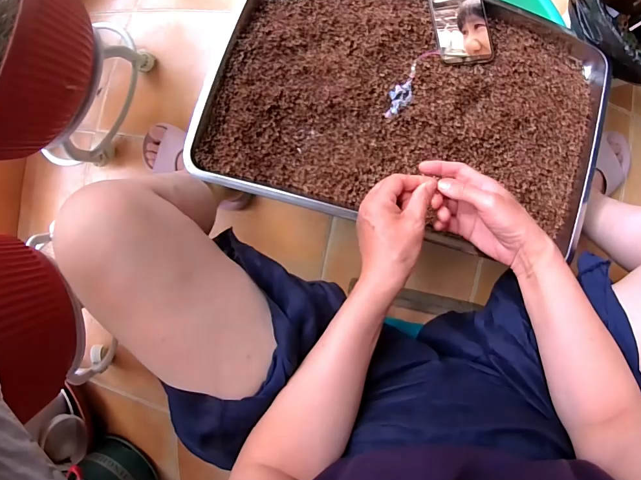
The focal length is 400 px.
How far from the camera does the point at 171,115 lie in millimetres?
790

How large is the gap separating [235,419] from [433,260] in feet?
1.572

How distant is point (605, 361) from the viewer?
30.4 centimetres

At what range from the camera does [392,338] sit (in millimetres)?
448

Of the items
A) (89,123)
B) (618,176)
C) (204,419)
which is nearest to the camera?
(204,419)

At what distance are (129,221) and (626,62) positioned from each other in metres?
0.695

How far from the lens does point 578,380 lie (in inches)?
12.58

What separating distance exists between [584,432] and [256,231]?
24.70 inches

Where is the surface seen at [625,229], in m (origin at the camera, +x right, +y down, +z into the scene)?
(0.417, -0.016, 0.432)

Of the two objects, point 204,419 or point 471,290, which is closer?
point 204,419

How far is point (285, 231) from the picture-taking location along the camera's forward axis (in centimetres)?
75.0

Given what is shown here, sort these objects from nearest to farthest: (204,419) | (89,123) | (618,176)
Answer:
(204,419) < (618,176) < (89,123)

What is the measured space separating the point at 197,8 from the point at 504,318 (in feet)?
2.892

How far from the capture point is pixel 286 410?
34.8cm

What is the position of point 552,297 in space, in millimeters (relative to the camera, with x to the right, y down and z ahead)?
(239, 61, 361)

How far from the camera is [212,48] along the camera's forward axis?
782 millimetres

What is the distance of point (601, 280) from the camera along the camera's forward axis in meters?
0.385

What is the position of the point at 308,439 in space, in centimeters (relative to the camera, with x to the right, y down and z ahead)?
(-1.7, 17.9, 33.0)

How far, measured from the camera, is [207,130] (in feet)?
1.813

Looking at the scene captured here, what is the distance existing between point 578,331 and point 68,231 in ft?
1.625

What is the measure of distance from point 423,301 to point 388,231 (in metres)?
0.372
